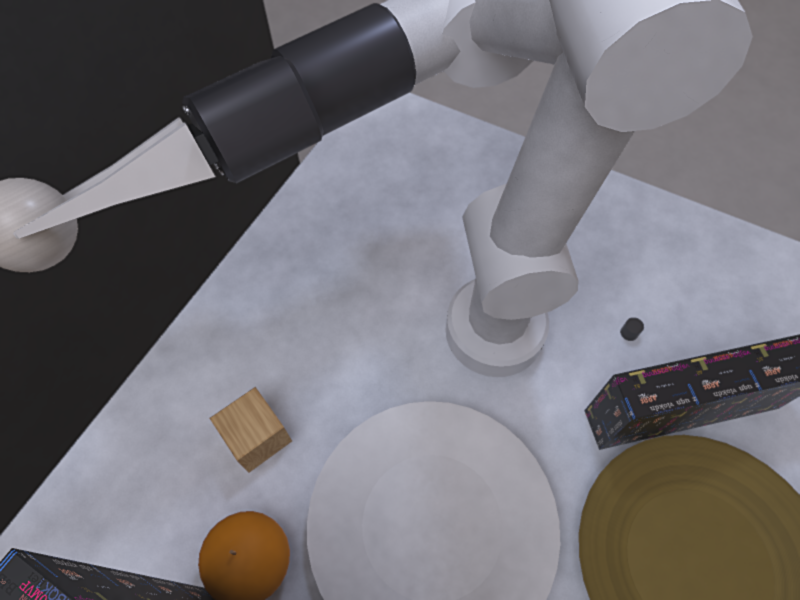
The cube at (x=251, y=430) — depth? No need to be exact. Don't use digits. five hundred eleven millimetres
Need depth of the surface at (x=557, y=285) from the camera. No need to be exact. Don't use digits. four hundred forty-five millimetres
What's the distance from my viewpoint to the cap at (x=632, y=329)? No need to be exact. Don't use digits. five hundred eighty-four millimetres
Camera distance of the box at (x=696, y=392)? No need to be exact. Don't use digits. four hundred seventy-five millimetres
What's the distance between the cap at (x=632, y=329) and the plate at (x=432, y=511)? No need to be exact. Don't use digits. two hundred fifty-seven millimetres
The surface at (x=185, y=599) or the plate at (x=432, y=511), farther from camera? the plate at (x=432, y=511)
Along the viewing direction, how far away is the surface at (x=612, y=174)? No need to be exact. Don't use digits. six hundred ninety-nine millimetres
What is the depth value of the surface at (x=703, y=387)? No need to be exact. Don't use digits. four hundred seventy-seven millimetres
